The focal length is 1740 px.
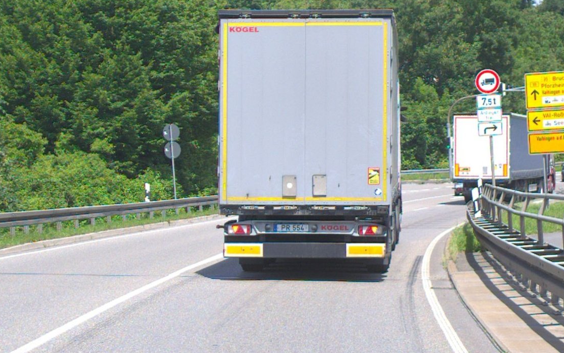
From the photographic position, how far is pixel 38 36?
2549 inches

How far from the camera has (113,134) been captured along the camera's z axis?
62809 millimetres

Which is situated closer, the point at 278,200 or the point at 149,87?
the point at 278,200

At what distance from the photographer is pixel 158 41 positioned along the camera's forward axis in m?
65.9

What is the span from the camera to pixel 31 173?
1855 inches

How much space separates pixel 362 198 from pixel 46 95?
40972 mm

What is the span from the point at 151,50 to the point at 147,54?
19.8 ft

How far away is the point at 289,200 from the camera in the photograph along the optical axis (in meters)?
25.0

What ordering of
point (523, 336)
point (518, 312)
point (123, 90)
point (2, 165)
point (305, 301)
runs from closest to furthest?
point (523, 336) → point (518, 312) → point (305, 301) → point (2, 165) → point (123, 90)

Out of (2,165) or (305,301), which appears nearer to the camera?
(305,301)

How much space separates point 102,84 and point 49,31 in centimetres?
328

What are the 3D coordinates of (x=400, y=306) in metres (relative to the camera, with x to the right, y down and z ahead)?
(1.40, 1.52, 20.56)

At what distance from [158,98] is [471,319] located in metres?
45.9

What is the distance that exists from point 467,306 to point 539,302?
0.90 meters

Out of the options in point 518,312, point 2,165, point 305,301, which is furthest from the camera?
point 2,165

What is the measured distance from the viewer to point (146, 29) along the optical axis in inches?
2568

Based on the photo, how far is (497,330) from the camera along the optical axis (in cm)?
1736

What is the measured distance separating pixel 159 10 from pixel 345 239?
1590 inches

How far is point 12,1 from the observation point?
66514mm

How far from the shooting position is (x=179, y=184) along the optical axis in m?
65.3

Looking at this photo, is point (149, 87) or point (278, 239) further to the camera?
point (149, 87)

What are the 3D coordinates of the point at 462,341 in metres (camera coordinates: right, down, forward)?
(1.68, 1.52, 16.23)

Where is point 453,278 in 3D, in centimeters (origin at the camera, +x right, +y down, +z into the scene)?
(261, 155, 2648)
